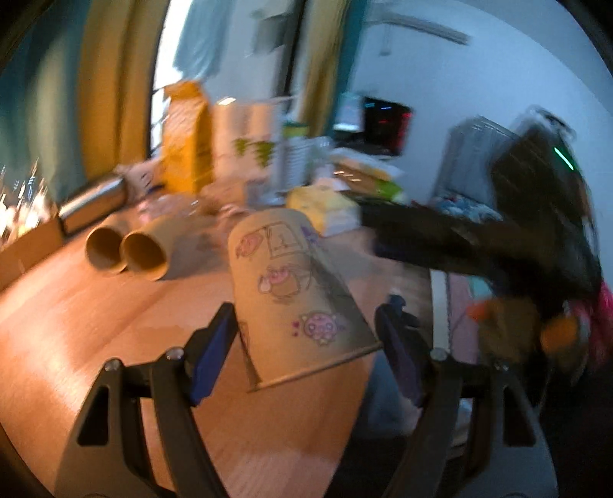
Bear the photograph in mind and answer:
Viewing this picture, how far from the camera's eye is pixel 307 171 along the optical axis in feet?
1.89

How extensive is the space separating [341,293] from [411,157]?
229.9 cm

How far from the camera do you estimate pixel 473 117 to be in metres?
1.53

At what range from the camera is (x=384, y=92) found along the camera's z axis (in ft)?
5.83

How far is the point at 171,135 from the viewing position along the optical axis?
428 mm

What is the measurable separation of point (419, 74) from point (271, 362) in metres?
2.51

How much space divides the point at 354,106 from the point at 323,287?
1.91 meters

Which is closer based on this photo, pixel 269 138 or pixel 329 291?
pixel 329 291

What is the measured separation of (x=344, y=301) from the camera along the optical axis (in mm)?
96

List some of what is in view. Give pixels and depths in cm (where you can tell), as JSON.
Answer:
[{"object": "brown paper cup", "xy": [295, 299], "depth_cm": 9.2}, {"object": "wooden table", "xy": [95, 330]}]

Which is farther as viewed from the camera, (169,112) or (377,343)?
(169,112)

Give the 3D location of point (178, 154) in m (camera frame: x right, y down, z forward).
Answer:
(-0.276, -0.208, 0.435)

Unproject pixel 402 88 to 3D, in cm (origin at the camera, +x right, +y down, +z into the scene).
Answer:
(92.8, -152.1, 169.6)

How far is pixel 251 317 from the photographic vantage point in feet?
0.31

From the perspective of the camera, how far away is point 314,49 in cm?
86.2

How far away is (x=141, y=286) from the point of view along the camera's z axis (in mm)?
247

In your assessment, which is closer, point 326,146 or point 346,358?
point 346,358

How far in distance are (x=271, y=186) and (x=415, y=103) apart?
2.07 m
